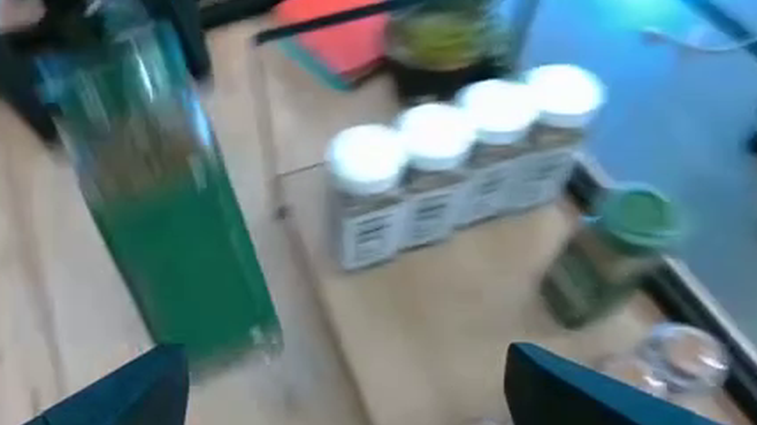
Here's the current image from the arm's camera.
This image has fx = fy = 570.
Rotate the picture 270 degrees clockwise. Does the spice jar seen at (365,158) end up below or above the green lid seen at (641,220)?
Below.
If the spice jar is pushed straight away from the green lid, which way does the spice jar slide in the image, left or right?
Left.
